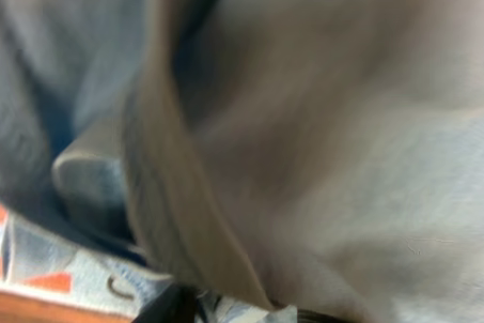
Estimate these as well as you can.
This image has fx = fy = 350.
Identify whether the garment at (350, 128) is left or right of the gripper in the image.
right
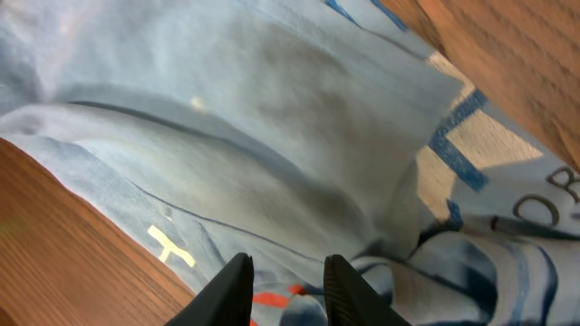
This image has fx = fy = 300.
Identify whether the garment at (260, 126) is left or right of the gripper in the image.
left
